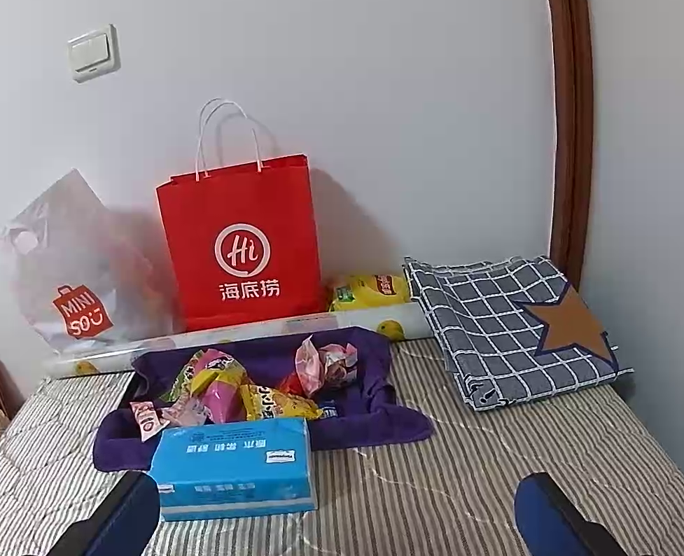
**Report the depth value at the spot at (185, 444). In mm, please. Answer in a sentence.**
In this image, the depth of the spot at (185, 444) is roughly 378 mm.

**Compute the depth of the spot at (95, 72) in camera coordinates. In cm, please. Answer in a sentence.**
The distance from the camera to the spot at (95, 72) is 59.1 cm.

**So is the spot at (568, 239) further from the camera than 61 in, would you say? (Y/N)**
N

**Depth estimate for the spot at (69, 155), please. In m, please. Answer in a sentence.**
Relative to the camera, the spot at (69, 155) sits at a depth of 0.641 m.

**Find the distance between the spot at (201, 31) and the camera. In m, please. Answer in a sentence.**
The camera sees the spot at (201, 31) at a depth of 0.593 m.

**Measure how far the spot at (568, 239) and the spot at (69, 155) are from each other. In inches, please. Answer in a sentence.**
The real-world distance between the spot at (568, 239) and the spot at (69, 155) is approximately 36.4 in.

